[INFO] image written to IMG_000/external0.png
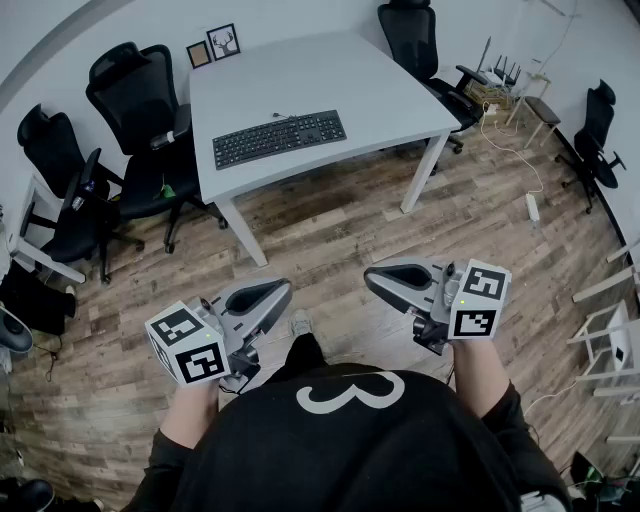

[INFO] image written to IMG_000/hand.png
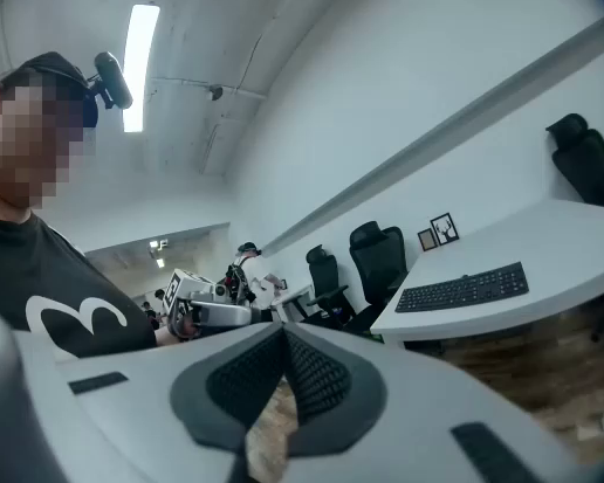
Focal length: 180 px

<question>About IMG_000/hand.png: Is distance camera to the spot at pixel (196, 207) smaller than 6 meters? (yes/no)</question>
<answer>yes</answer>
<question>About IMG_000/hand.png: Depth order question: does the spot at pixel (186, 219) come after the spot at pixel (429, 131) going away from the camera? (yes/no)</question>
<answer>yes</answer>
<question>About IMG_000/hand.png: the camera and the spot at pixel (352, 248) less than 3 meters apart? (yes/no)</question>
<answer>yes</answer>
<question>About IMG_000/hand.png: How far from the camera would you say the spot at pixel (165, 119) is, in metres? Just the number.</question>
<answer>1.57</answer>
